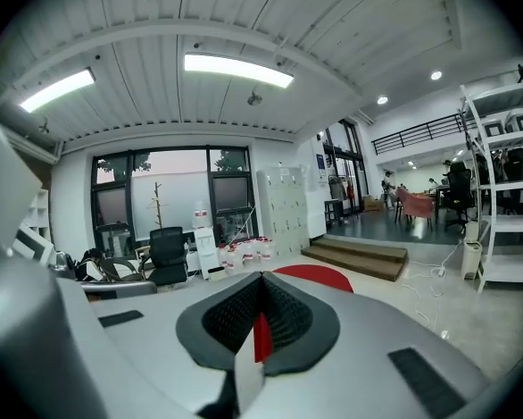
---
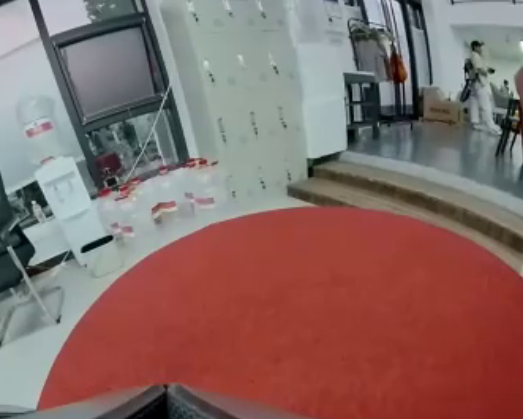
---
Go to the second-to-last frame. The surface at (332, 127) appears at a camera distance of 463 centimetres.
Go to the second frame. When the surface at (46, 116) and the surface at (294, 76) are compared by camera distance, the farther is the surface at (294, 76).
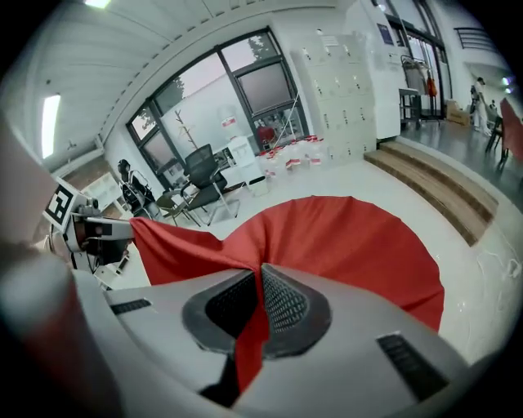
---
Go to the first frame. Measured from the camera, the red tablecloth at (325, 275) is 68 centimetres away.
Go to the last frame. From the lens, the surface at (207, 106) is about 176 centimetres away.
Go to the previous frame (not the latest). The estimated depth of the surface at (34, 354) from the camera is 69 centimetres.
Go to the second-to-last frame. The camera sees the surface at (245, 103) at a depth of 185 centimetres.
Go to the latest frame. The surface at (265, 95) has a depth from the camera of 168 centimetres.
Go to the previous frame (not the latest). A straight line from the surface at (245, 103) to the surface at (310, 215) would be 168 centimetres long.
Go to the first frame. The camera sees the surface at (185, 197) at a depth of 250 centimetres.
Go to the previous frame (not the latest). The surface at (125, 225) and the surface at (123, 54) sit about 162 centimetres from each other.
